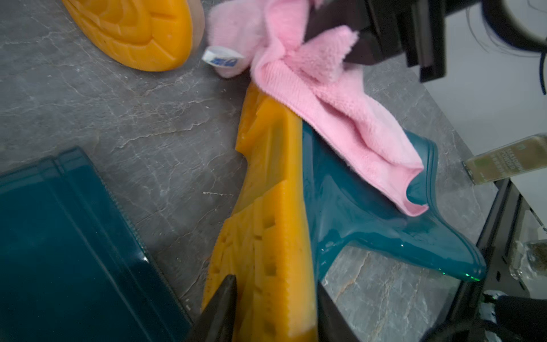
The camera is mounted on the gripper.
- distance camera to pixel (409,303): 18.9 centimeters
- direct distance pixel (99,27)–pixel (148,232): 14.0 centimeters
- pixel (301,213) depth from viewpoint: 7.8 centimeters
